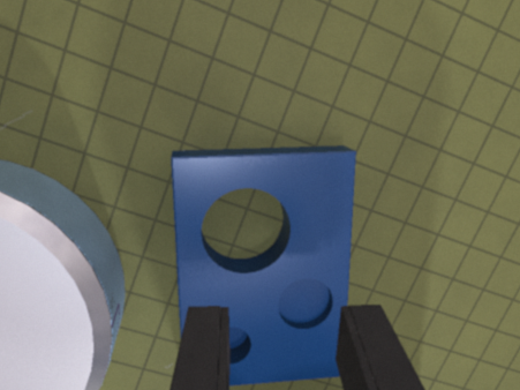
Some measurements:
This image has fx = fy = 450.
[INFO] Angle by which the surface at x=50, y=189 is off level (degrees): 90
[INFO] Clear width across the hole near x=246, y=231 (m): 0.028
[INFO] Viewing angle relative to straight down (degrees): 17
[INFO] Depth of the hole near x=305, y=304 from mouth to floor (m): 0.004
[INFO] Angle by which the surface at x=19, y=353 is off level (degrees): 0
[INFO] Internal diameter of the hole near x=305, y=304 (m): 0.018
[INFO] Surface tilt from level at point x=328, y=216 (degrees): 0
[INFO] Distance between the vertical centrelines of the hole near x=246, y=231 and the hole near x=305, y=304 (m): 0.032
